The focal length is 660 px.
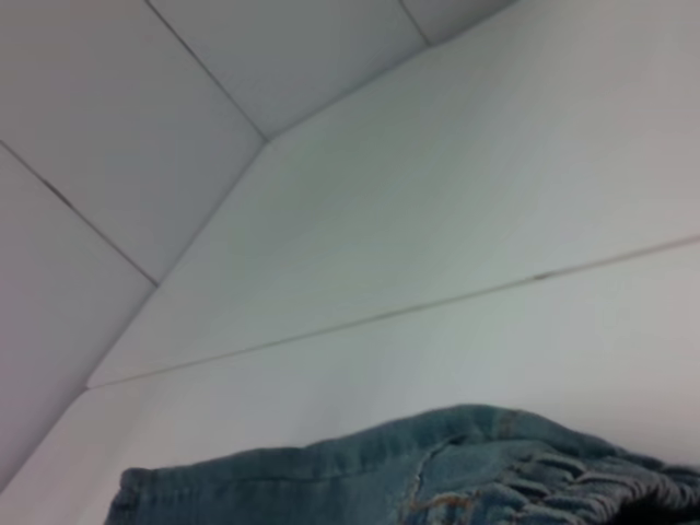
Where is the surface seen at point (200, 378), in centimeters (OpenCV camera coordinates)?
(-15.9, 11.8, 68.1)

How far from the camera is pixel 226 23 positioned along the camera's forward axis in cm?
108.6

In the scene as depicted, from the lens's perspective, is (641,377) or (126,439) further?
(126,439)

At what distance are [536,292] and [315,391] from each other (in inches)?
7.56

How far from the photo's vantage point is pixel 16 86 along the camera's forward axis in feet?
3.037

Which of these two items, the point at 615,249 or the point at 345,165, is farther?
the point at 345,165

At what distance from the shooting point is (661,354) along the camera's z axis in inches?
13.39

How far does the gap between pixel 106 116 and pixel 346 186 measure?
0.435 metres

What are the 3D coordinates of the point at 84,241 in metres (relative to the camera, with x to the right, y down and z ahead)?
(-0.392, -0.033, 0.963)

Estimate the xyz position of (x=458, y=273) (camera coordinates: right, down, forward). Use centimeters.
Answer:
(8.0, 0.8, 51.2)

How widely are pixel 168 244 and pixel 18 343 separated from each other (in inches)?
10.60

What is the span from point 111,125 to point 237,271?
1.178 ft

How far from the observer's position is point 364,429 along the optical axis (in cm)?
42.3

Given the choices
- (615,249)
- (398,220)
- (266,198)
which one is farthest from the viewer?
(266,198)

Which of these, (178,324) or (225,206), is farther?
(225,206)

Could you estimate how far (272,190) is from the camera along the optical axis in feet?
3.340

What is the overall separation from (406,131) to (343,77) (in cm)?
31.9

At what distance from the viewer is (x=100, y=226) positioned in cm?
98.2

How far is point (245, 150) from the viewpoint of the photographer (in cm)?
119.9

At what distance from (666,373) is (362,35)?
82.6cm

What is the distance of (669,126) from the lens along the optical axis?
47.6 cm

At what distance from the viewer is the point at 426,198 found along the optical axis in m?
0.648

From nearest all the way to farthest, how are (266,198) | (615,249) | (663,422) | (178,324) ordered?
(663,422), (615,249), (178,324), (266,198)
